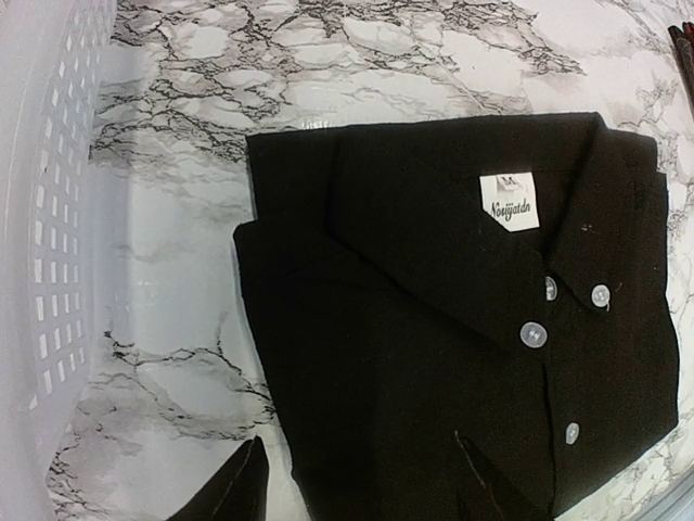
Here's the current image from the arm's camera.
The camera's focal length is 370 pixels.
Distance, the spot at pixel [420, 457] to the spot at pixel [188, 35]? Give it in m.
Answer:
0.226 m
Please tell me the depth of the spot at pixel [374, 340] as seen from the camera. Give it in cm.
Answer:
13.5 cm
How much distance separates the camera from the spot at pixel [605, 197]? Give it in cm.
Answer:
16.1 cm
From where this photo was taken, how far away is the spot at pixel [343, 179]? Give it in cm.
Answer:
13.8 cm
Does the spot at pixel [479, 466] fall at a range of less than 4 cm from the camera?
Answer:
no
